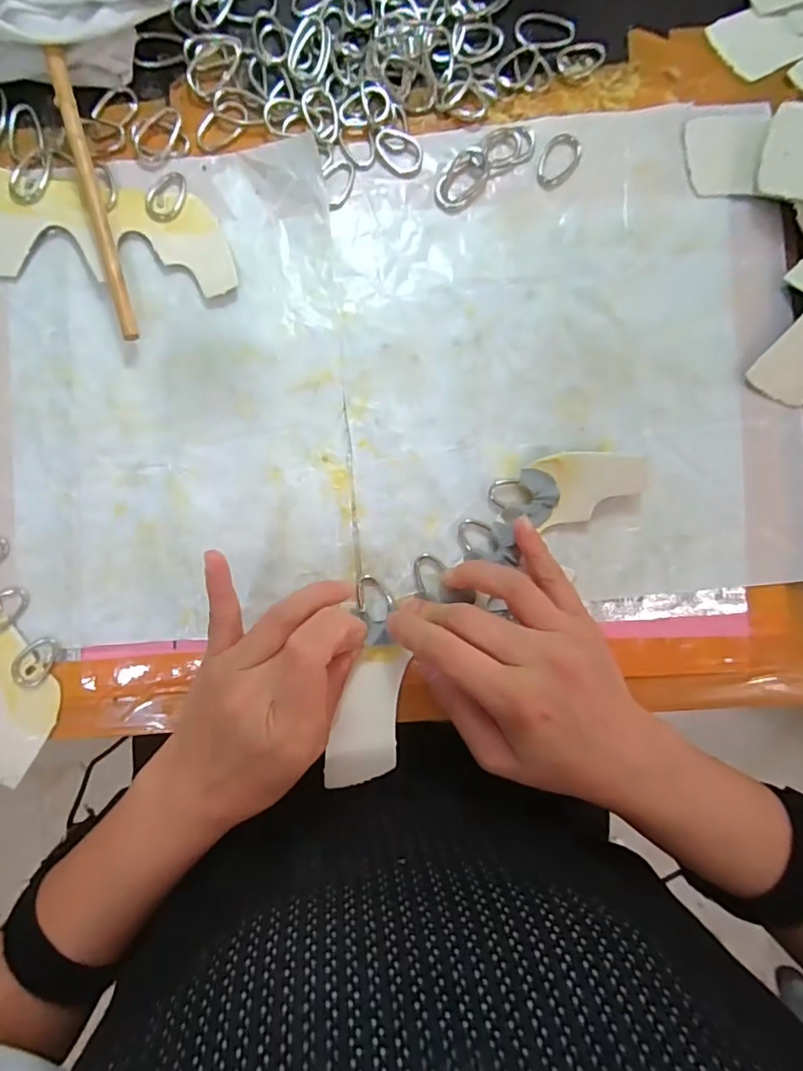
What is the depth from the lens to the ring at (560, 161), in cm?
29.9
